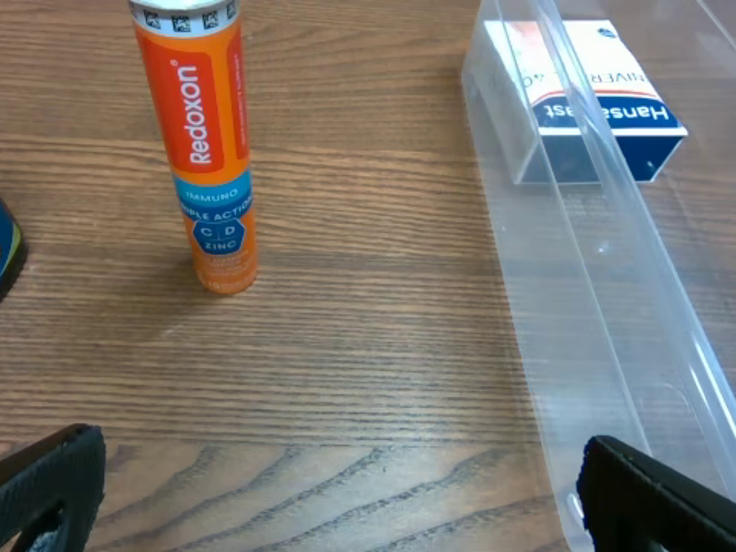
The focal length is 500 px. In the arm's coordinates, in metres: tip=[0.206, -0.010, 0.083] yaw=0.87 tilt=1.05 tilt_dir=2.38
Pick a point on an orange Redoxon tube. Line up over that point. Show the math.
Orange Redoxon tube: at (187, 29)
Where the gripper would land: (310, 523)
Offset right in the image ≈ -0.040 m
Offset up in the image ≈ 0.091 m
Image right, in the arm's axes = (cos(yaw), sin(yaw)) = (cos(0.87), sin(0.87)) = (0.645, 0.764)
Image up, in the arm's axes = (-sin(yaw), cos(yaw)) = (-0.764, 0.645)
Move = offset right * image right + offset up * image up = -0.040 * (0.645, 0.764) + 0.091 * (-0.764, 0.645) = (-0.095, 0.028) m
Target = tip + move = (0.206, -0.010) + (-0.095, 0.028) = (0.111, 0.018) m
Length of the move = sqrt((-0.095)^2 + 0.028^2) = 0.099 m
Already lined up (within 0.02 m)? 0.099 >= 0.02, so no
